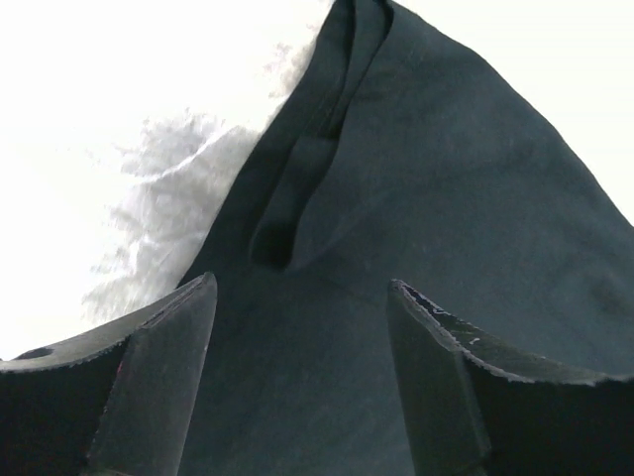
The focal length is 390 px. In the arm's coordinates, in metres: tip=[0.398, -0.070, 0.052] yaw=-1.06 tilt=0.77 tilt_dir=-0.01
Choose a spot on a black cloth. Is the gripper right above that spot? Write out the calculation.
Black cloth: pixel (403, 166)
Spot straight below the gripper: (269, 262)
Offset right in the picture: about 0.066 m
Offset up in the picture: about 0.043 m
Picture right, in the arm's axes = (cos(yaw), sin(yaw)) = (cos(-1.06), sin(-1.06)) = (0.489, -0.872)
Picture up, in the arm's axes = (-sin(yaw), cos(yaw)) = (0.872, 0.489)
Move = offset right * picture right + offset up * picture up = 0.066 * (0.489, -0.872) + 0.043 * (0.872, 0.489) = (0.070, -0.037) m
Target = tip + move = (0.398, -0.070) + (0.070, -0.037) = (0.468, -0.107) m
Distance to move = sqrt(0.070^2 + (-0.037)^2) = 0.079 m
Lined up (within 0.02 m)? 0.079 >= 0.02, so no
